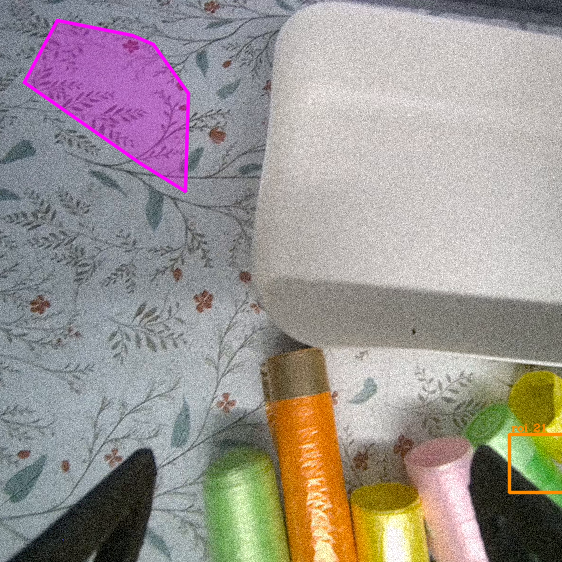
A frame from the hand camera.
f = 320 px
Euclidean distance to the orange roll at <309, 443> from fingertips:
0.124 metres.
